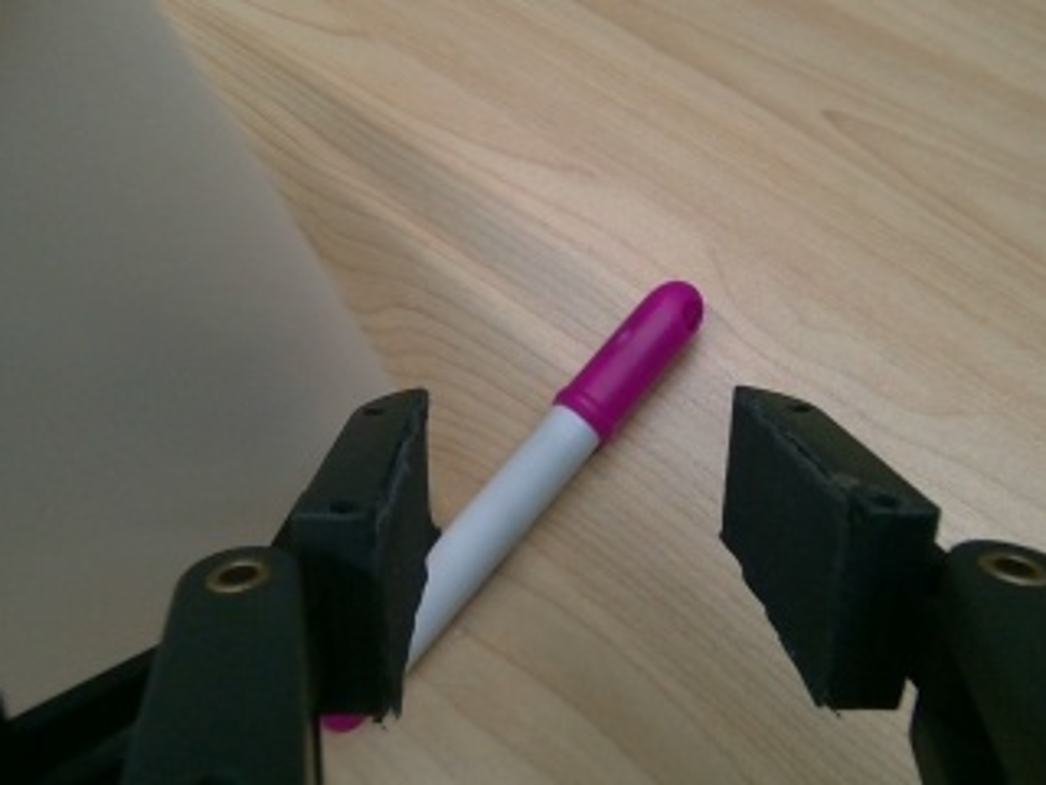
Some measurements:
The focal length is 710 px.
For the magenta-capped marker at pixel (655, 331), the width is 15 mm.
